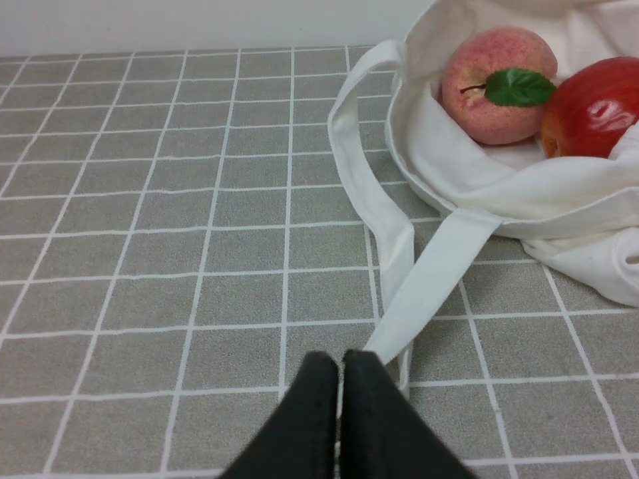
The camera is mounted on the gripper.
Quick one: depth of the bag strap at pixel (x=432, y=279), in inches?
11.2 inches
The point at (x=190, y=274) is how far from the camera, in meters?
0.331 meters
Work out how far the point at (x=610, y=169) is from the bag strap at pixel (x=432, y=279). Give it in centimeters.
9.8 centimeters
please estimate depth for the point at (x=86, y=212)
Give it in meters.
0.373 meters
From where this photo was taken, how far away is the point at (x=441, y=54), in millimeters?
411 millimeters
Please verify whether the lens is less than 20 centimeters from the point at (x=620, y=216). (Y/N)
N
